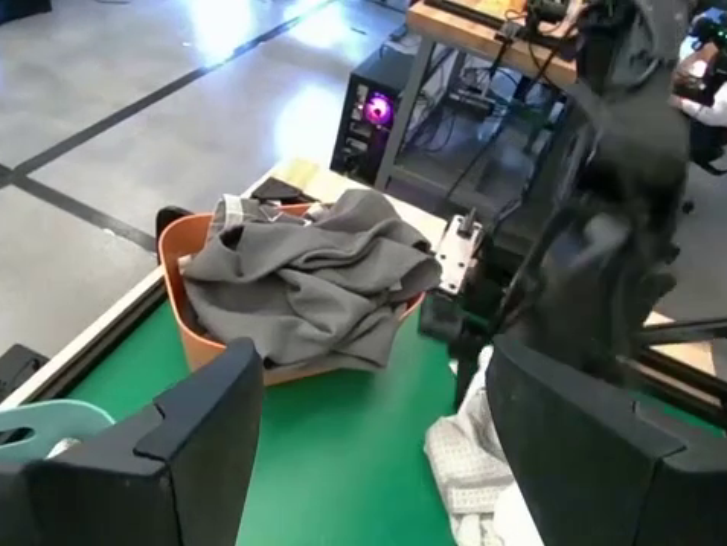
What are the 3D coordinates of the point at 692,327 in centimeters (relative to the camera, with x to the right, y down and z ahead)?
(39.7, 6.6, 62.3)

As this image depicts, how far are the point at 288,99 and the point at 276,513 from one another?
265.9 centimetres

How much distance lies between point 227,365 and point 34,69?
3067 mm

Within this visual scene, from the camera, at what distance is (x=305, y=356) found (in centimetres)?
46.1

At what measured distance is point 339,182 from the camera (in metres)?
0.886

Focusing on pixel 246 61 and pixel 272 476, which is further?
pixel 246 61

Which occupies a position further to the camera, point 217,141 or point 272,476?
point 217,141

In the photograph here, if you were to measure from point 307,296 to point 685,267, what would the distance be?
256.5 centimetres

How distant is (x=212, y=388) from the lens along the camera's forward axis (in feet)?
0.251

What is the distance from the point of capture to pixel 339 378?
591 mm

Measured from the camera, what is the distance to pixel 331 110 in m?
2.832

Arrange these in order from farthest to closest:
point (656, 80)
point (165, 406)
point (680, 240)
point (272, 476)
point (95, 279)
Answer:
point (680, 240)
point (95, 279)
point (272, 476)
point (656, 80)
point (165, 406)

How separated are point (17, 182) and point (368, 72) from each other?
1522 mm

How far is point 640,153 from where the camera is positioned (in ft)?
1.163

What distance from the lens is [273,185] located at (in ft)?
2.655

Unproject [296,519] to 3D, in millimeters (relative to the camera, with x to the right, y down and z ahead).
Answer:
(-65, 236, 465)

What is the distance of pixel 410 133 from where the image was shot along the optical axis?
2407 mm

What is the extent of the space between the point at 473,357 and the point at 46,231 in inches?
70.71

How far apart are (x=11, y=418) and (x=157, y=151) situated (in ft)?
6.767

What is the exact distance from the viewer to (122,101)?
2409 millimetres

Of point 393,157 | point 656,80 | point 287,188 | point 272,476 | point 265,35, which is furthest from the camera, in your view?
point 265,35

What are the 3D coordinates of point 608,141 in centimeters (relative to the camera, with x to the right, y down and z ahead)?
(17.0, -9.2, 35.7)

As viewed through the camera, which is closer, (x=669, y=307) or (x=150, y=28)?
(x=669, y=307)
